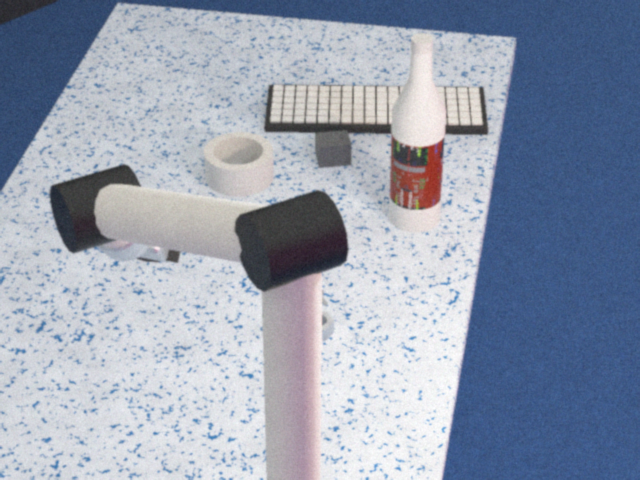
**Could you estimate how far the keyboard located at (364, 109) is from the camera? No need to be exact.**
I'd estimate 2.5 meters.

**Could you estimate how far the bottle located at (417, 145) is from the camera? No need to be exact.**
I'd estimate 2.1 meters.

**Could you estimate how far the block located at (333, 149) is from the camera? No need to be exact.**
I'd estimate 2.4 meters.

**Could you estimate how far pixel (271, 279) is from the camera? No need to be exact.**
I'd estimate 1.3 meters.

**Could you estimate how far pixel (292, 179) is from the camera? No need to be exact.**
I'd estimate 2.4 meters.

**Could you estimate how far pixel (353, 96) is from the camera? No need to be exact.**
I'd estimate 2.5 meters.

